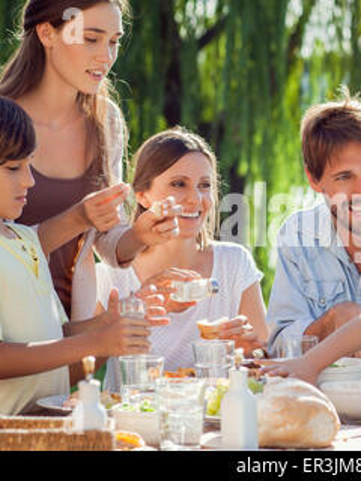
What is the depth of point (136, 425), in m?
2.22
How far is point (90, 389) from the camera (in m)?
1.78
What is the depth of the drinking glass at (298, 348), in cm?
289.8
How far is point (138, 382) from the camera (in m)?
2.53
